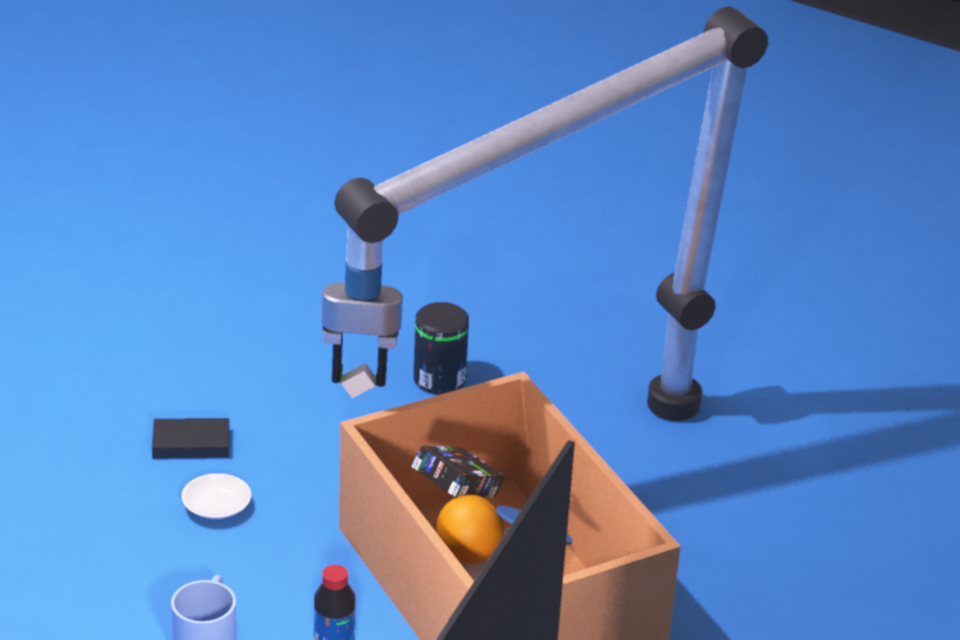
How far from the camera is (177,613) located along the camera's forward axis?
269.1 cm

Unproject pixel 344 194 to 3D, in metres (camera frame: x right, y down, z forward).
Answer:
(-0.162, -0.150, 2.764)

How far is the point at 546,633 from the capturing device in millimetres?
2513

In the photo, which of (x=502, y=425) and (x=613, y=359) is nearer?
(x=502, y=425)

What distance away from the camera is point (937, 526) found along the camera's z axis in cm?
301.1

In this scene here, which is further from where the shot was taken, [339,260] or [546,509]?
[339,260]

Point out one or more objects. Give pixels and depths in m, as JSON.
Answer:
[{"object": "bottle", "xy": [334, 606], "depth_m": 2.696}, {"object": "box", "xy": [458, 471], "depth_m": 2.757}]

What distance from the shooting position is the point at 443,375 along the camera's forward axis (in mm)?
3177

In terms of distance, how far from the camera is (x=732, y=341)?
10.949 ft

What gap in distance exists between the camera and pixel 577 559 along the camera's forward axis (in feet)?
9.578

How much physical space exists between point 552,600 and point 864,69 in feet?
5.946

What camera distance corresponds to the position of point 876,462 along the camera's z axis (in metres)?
3.117

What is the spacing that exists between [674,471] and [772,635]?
33.2 centimetres

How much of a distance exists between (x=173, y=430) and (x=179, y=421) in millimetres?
21

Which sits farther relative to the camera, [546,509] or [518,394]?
[518,394]

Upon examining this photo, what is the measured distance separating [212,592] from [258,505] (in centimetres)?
25.3

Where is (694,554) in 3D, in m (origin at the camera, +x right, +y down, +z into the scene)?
(0.274, 0.299, 2.942)

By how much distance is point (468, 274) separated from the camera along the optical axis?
3.450 meters
